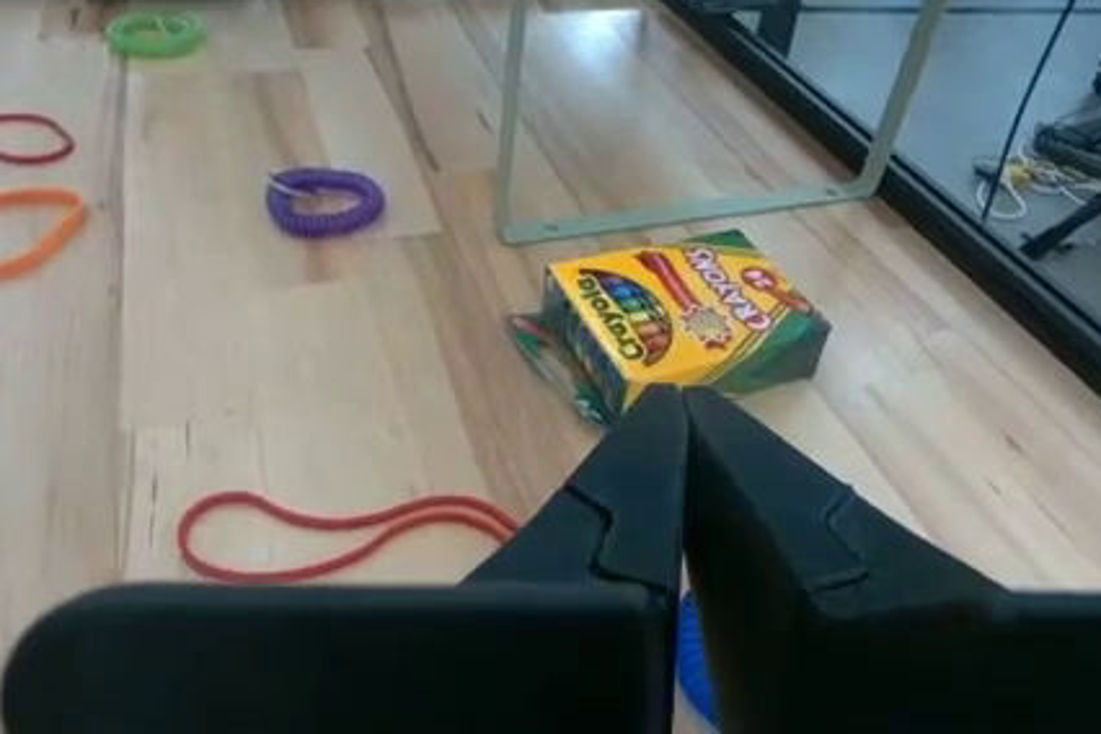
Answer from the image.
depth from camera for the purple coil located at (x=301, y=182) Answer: 40.4 cm from the camera.
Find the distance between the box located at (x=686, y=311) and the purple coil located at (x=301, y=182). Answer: About 20.1 cm.
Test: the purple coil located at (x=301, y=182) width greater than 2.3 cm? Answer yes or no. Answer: Yes.
